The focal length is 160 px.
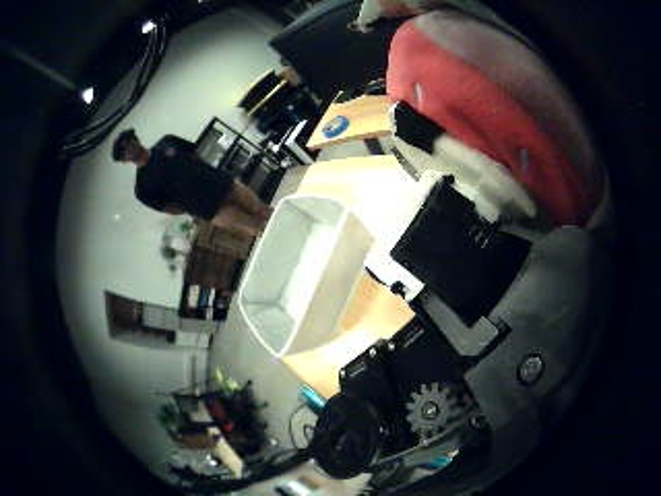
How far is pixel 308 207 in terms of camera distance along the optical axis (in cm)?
42.4

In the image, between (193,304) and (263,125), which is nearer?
(193,304)

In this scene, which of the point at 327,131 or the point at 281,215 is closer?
the point at 281,215

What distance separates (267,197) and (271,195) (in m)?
0.076

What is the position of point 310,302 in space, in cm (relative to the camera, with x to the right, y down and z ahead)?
(-3.4, 10.7, 27.3)

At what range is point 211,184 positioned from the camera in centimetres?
82.4

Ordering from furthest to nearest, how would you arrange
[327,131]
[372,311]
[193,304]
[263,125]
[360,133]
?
[263,125]
[193,304]
[327,131]
[360,133]
[372,311]

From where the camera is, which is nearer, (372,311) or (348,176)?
(372,311)

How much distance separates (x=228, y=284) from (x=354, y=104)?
2.639m

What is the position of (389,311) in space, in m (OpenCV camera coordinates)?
(0.138, 0.154, 0.328)

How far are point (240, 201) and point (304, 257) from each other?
0.945m

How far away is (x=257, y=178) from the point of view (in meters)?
2.498

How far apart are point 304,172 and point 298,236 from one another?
193.6cm

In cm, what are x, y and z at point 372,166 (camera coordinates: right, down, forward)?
(14.8, -26.5, 48.4)

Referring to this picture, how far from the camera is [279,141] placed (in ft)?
6.839

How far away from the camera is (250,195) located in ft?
3.829

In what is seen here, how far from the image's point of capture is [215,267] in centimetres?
195.3

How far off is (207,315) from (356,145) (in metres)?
3.260

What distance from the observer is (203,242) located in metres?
1.746

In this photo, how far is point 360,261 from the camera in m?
0.384

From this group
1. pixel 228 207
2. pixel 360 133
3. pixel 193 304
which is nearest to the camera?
pixel 360 133

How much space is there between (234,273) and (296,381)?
1.790 metres

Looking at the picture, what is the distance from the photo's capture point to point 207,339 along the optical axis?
215.1 centimetres
